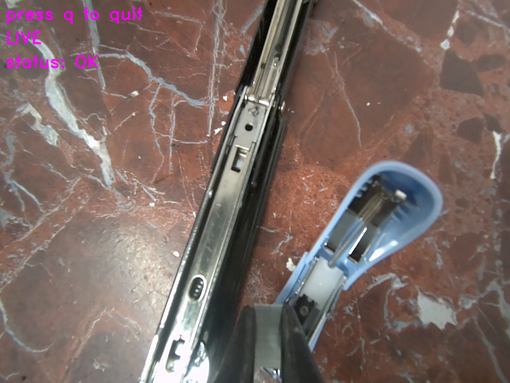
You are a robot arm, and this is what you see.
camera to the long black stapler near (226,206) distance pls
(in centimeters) 9.9 centimetres
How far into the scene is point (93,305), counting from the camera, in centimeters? 12.4 centimetres
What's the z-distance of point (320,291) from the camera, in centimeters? 10.2 centimetres
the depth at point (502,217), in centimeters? 11.2 centimetres
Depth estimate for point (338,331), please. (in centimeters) 11.1 centimetres
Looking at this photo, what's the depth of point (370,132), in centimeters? 12.6 centimetres
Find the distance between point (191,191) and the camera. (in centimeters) 13.0 centimetres
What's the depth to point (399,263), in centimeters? 11.4 centimetres
